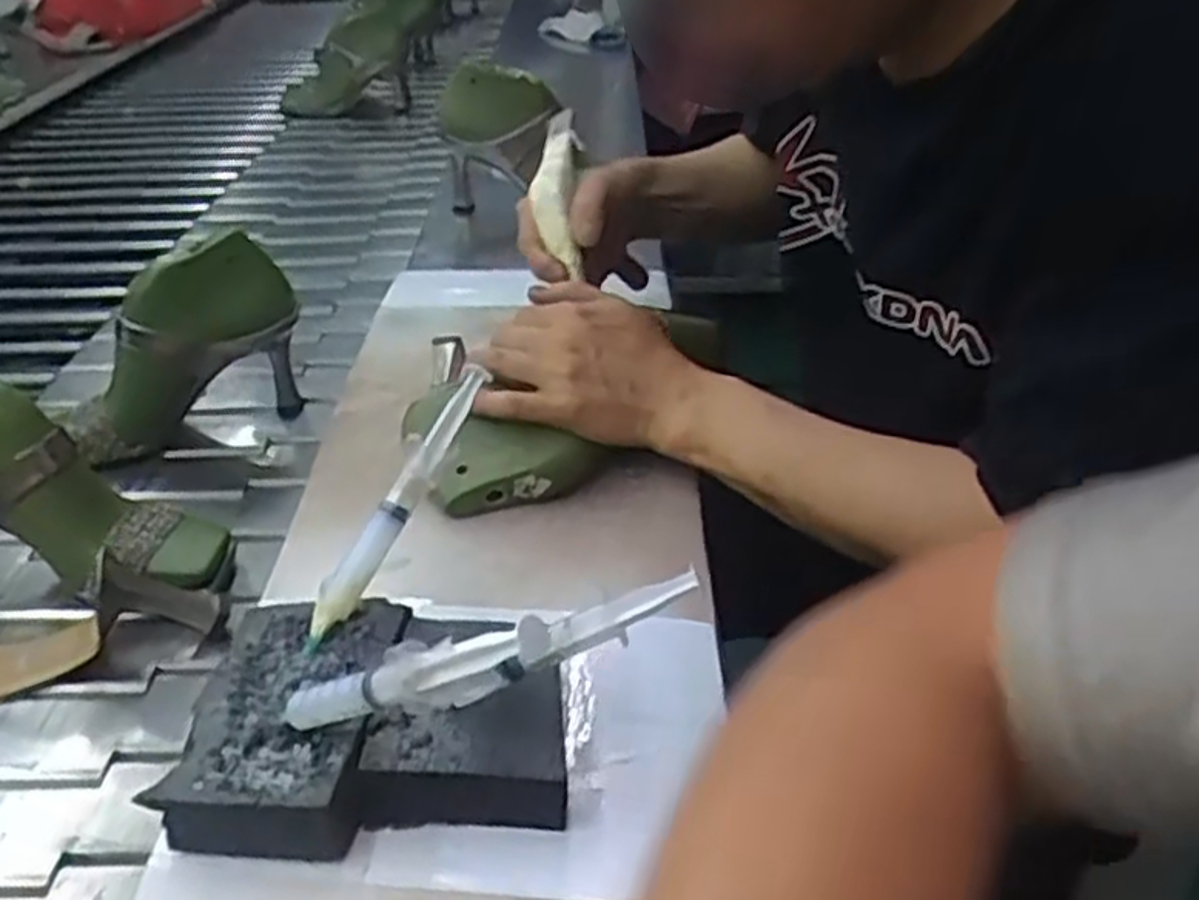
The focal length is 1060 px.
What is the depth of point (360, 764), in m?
0.461
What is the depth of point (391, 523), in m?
0.522
